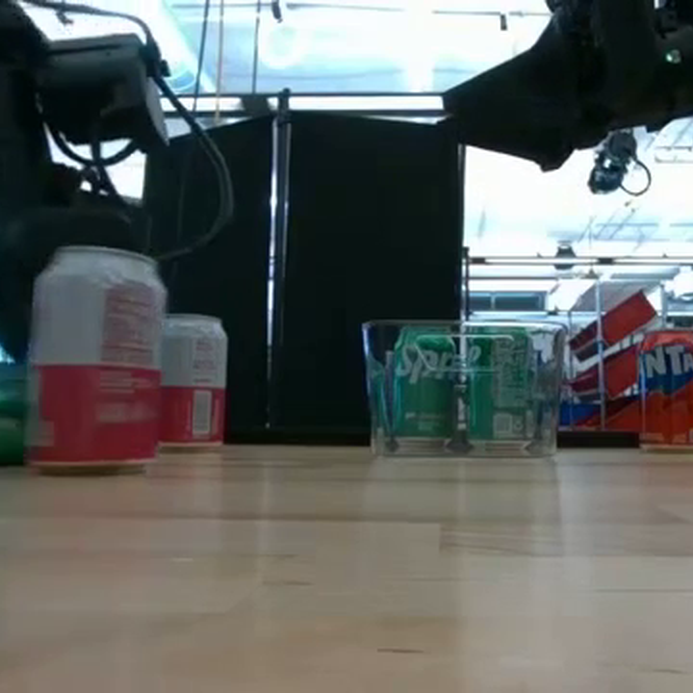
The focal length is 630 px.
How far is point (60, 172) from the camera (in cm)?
41.8
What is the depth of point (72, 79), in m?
0.39
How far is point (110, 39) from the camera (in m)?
0.42
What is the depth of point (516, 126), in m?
0.42
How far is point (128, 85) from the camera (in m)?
0.40
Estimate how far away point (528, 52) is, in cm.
35.1
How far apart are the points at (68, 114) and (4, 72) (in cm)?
4.4
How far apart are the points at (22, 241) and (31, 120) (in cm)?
11.2
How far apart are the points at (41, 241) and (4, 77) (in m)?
0.13
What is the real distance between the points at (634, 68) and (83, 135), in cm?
34.6
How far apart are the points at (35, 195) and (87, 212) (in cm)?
6.7
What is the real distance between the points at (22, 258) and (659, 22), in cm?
39.1
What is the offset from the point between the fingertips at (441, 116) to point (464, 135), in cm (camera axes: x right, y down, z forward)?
1.5, 0.4, 2.3
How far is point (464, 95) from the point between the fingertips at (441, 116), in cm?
3.1
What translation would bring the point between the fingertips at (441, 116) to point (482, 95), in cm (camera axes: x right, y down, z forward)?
2.3, -0.1, -3.1
